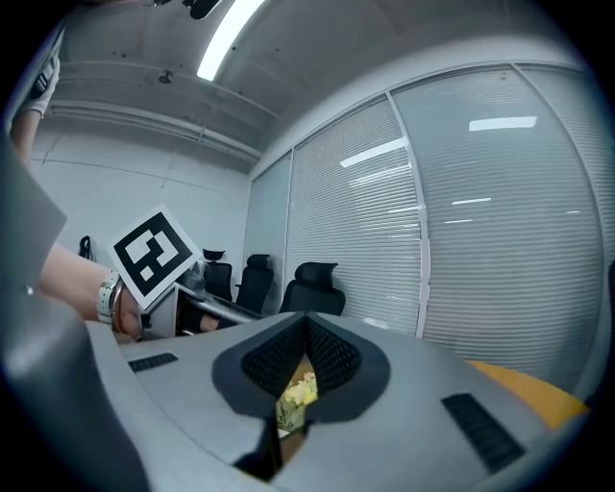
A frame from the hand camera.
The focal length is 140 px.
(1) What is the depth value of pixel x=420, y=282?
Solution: Roughly 58.0 centimeters.
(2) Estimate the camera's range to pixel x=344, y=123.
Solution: Roughly 100.7 centimeters.
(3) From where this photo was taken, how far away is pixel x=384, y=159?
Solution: Roughly 76.0 centimeters.
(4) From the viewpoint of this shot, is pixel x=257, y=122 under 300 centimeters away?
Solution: Yes.
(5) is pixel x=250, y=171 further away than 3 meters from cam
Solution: No.
